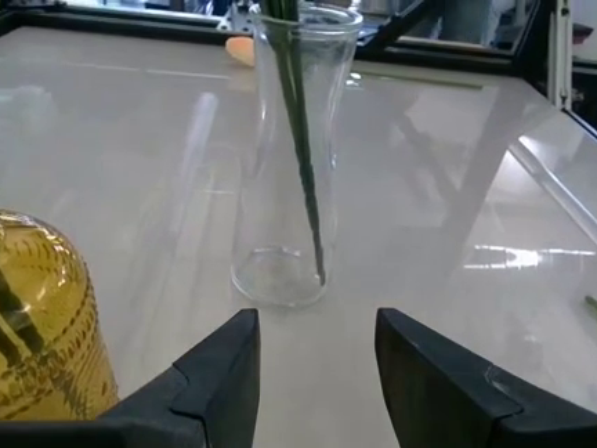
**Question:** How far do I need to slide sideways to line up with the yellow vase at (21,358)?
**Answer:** Left by 7.4 centimeters

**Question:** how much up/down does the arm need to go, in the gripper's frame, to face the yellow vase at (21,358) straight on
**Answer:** Down by 0.7 centimeters

